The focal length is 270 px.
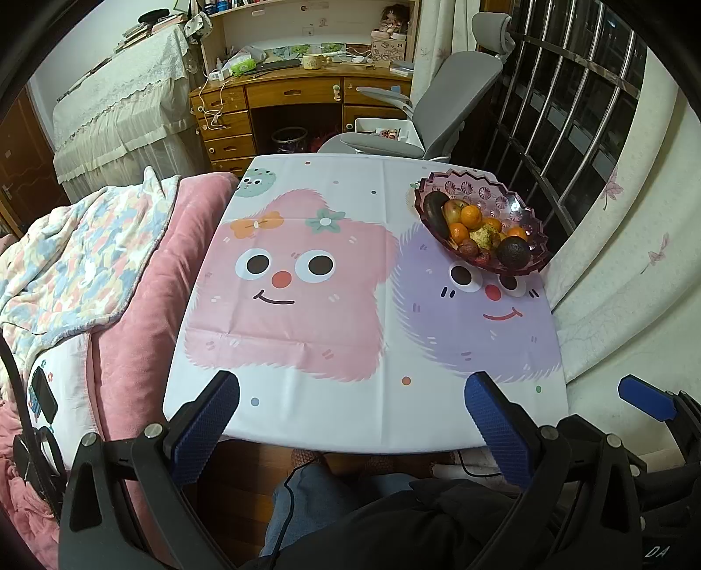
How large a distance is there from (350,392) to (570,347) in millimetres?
386

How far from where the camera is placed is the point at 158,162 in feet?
3.92

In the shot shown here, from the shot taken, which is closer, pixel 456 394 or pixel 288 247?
pixel 456 394

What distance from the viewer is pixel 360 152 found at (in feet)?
2.18

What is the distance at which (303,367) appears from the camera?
370 mm

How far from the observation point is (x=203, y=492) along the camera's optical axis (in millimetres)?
777

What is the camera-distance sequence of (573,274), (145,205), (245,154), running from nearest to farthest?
(573,274), (145,205), (245,154)

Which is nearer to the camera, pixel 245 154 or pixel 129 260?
pixel 129 260

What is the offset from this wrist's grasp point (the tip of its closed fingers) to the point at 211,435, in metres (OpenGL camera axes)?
(-0.052, -0.017, 0.047)

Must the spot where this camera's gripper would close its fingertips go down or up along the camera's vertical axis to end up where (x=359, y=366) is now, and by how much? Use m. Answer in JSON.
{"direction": "down", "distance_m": 0.062}

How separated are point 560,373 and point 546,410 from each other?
0.249ft

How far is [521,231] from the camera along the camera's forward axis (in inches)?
16.64

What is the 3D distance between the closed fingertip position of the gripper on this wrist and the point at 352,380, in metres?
0.24

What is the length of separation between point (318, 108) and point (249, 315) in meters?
1.61

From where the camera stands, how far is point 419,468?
849 mm

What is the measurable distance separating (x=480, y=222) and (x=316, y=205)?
32.2cm

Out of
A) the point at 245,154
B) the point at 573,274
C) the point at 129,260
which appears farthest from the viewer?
the point at 245,154

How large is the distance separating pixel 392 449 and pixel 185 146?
1.75m

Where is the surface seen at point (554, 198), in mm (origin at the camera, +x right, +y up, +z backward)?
(524, 253, -506)

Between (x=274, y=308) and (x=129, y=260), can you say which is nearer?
(x=274, y=308)

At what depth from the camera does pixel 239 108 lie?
1077 mm

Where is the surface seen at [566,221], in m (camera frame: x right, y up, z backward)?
(0.521, 0.182, -0.471)

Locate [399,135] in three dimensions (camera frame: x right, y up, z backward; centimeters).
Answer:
(21.5, 69.3, -99.4)

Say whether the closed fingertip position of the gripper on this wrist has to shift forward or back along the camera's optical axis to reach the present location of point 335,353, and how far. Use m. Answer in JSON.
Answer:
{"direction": "forward", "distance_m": 0.251}

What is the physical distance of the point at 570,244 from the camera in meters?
0.35

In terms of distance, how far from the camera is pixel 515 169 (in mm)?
685

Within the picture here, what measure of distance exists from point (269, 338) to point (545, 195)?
0.75 m
